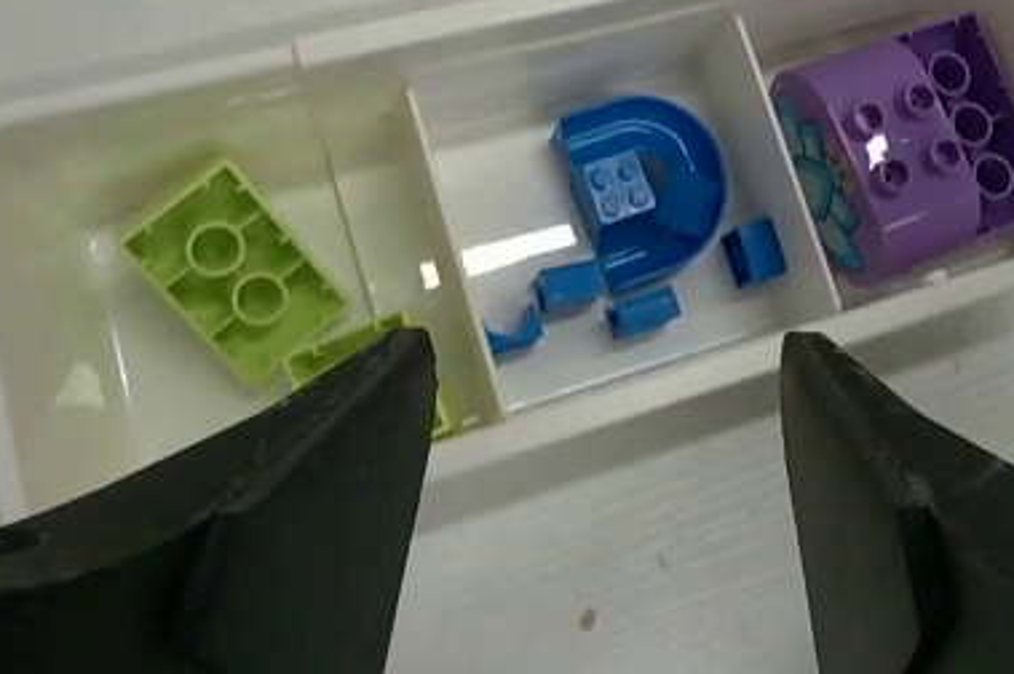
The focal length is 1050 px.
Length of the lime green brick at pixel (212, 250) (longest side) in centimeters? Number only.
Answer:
4.7
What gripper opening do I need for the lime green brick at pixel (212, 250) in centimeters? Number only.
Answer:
3.1
